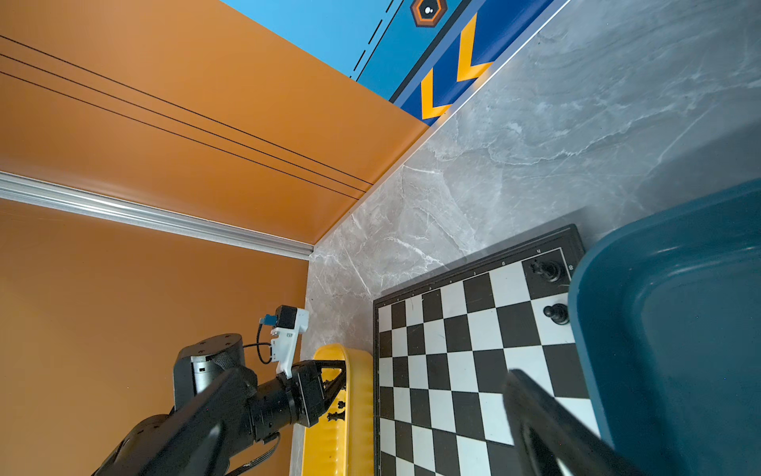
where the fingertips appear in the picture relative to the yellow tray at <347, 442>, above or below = above
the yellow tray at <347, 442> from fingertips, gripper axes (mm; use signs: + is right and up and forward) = (-31, -315, 142)
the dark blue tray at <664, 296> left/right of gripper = right
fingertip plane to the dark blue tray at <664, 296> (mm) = 77
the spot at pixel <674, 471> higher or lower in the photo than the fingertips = lower
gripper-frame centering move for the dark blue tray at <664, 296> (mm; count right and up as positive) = (198, -30)
